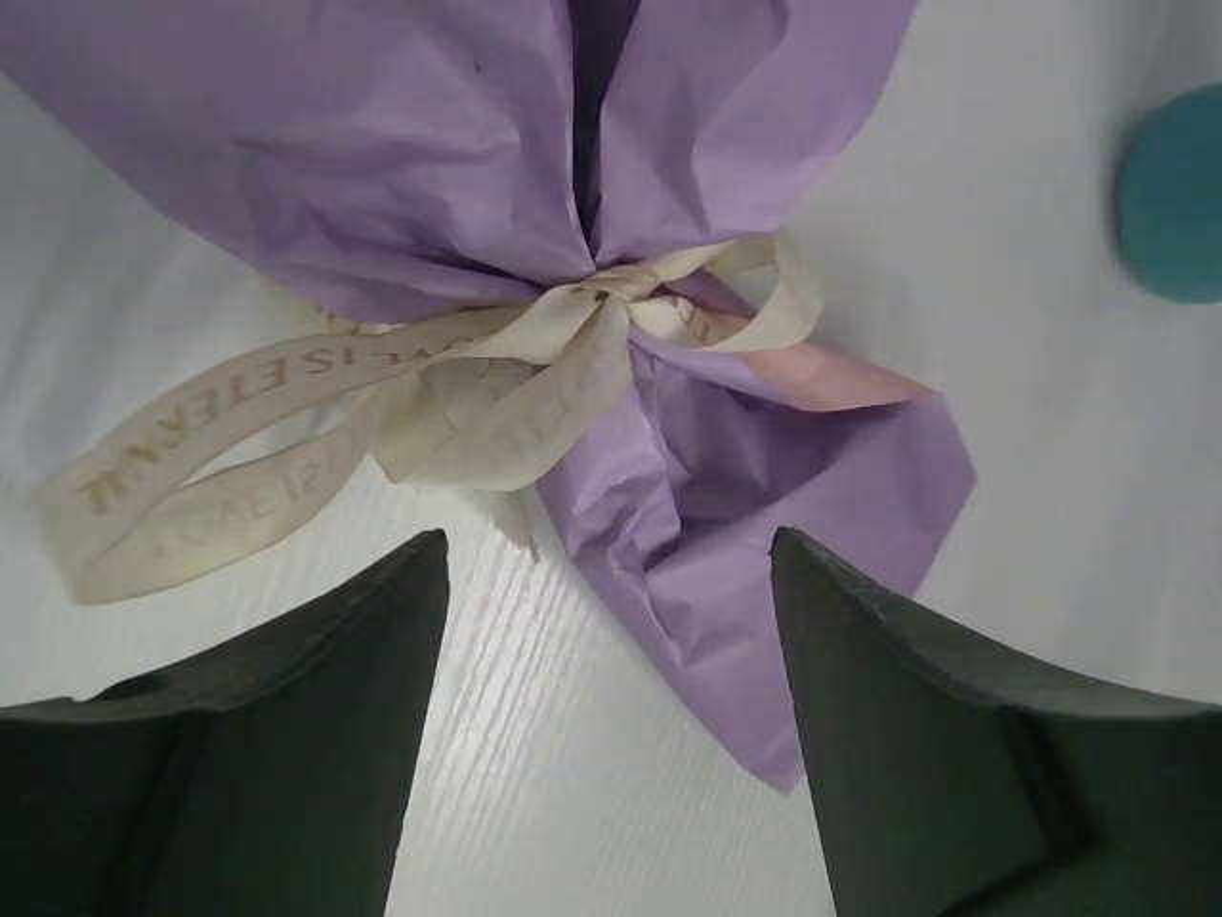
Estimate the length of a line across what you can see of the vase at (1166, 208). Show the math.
Actual size ≈ 8.3 cm
Edges: (1166, 104), (1166, 297)
Size in the image = 297 − 104 = 193 px
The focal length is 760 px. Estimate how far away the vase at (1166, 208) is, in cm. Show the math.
Distance from the camera = focal length × actual size ÷ size in the image = 760 × 8.3 ÷ 193 = 32.7 cm
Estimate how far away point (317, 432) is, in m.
0.217
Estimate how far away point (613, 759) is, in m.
0.271
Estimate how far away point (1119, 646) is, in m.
0.374
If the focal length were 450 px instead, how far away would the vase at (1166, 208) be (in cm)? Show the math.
Distance from the camera = focal length × actual size ÷ size in the image = 450 × 8.3 ÷ 193 = 19.4 cm
